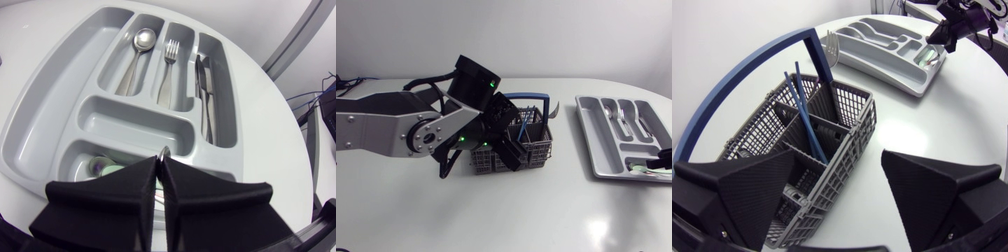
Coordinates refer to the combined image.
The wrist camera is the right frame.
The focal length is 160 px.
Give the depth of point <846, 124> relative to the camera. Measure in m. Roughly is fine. 0.28 m
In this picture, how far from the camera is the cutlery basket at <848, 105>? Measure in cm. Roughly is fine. 24 cm
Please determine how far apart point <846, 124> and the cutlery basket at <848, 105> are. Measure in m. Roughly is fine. 0.05 m
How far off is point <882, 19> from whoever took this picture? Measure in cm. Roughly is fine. 64 cm
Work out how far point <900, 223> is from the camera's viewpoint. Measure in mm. 202 mm
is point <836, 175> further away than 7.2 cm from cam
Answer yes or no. Yes
